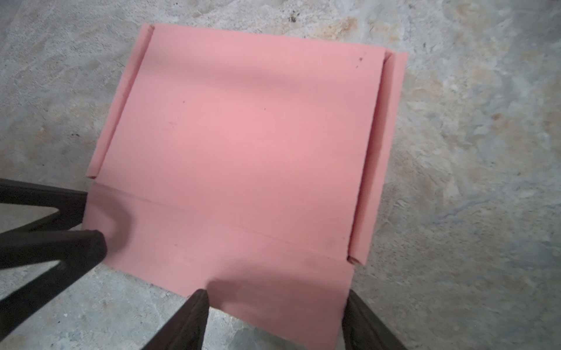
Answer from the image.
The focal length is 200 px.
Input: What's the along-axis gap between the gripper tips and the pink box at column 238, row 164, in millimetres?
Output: 34 millimetres.
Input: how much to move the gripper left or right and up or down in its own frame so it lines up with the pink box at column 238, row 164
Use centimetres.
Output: Left: 1.5 centimetres, up: 5.2 centimetres.
